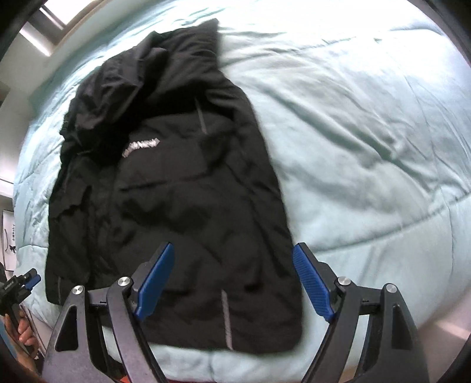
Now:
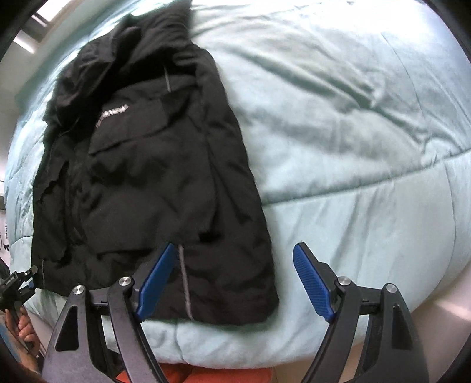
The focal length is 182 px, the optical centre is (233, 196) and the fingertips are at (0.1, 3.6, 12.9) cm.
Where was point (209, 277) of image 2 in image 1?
[250, 318]
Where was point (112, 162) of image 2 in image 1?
[146, 202]
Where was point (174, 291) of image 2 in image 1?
[214, 326]
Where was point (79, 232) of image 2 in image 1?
[107, 262]
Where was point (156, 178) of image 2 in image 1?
[197, 226]
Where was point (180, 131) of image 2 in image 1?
[221, 181]
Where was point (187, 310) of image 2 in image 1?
[227, 343]
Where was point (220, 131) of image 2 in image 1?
[265, 193]
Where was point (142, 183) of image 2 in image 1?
[182, 229]
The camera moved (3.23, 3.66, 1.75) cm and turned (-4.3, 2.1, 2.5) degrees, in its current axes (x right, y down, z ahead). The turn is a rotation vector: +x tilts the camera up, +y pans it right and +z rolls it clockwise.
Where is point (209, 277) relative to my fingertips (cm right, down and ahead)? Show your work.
Same point in image 1: (250, 318)
Lens distortion: too large to triangulate
Estimated depth: about 13.3 cm
Right of the camera: about -1.9 cm
Down from the camera: about 6.3 cm
From the fingertips = (right, down, depth) - fingertips = (-1.9, 6.3, 13.3) - (0.1, 3.6, 12.9) = (-2.0, 2.7, 0.4) cm
Between the fingers? no
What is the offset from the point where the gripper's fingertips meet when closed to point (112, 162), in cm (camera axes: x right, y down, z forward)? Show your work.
Same point in image 1: (146, 202)
Lens distortion: too large to triangulate
Estimated depth: about 17.7 cm
Right of the camera: about -14.3 cm
Down from the camera: about -4.1 cm
From the fingertips = (right, down, depth) - fingertips = (-14.3, -4.1, 17.7) - (0.1, 3.6, 12.9) = (-14.4, -7.7, 4.8) cm
Between the fingers? no
